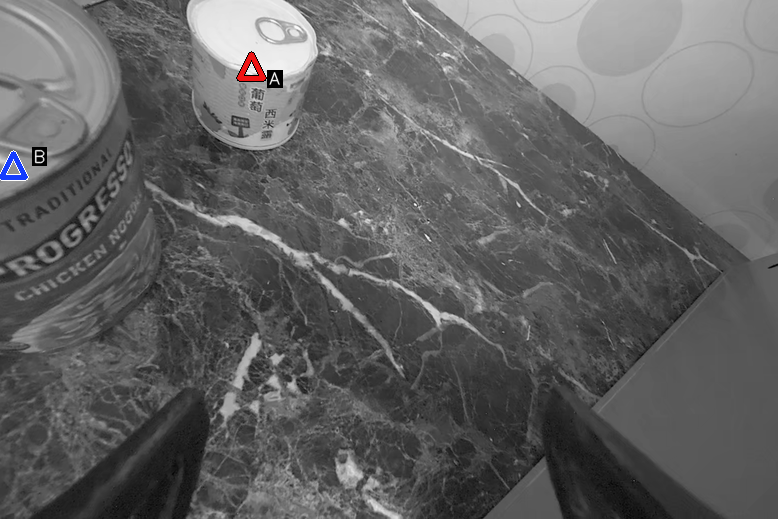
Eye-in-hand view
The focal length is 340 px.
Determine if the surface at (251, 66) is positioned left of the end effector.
yes
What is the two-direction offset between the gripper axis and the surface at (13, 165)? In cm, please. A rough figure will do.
9 cm to the left and 6 cm up
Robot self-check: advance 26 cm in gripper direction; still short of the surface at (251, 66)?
no
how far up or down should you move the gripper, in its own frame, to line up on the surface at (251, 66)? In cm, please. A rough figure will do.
7 cm up
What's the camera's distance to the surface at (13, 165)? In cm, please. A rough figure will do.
8 cm
